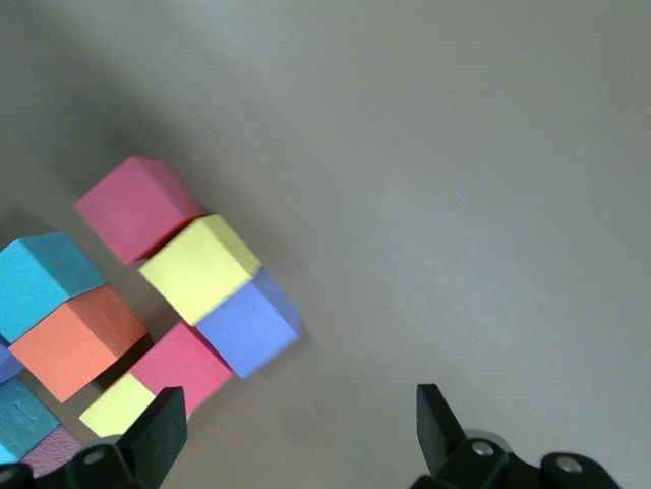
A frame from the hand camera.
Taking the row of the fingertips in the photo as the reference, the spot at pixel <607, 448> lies below it.
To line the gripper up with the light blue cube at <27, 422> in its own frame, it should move 254 millimetres to the left and 117 millimetres down.
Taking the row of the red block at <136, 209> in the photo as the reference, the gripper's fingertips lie below it.
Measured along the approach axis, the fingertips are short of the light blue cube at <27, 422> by 172 millimetres.
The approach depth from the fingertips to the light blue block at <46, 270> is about 140 millimetres.
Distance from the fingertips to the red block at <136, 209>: 205 millimetres.
